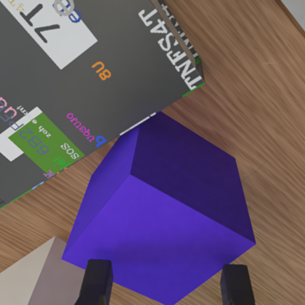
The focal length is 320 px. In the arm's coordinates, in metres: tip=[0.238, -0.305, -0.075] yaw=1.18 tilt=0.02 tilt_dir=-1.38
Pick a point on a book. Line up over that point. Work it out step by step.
Book: pixel (15, 96)
Spot straight below the gripper: (167, 257)
Offset right in the image ≈ -0.065 m
Offset up in the image ≈ 0.060 m
Image right, in the arm's axes = (cos(yaw), sin(yaw)) = (cos(1.18), sin(1.18)) = (0.381, 0.925)
Image up, in the arm's axes = (-sin(yaw), cos(yaw)) = (-0.925, 0.381)
Move = offset right × image right + offset up × image up = -0.065 × (0.381, 0.925) + 0.060 × (-0.925, 0.381) = (-0.080, -0.037) m
Goal = tip + move = (0.238, -0.305) + (-0.080, -0.037) = (0.158, -0.342) m
Length of the move = √((-0.080)² + (-0.037)²) = 0.088 m
Lined up before the move (within 0.02 m)? 0.088 ≥ 0.02, so no
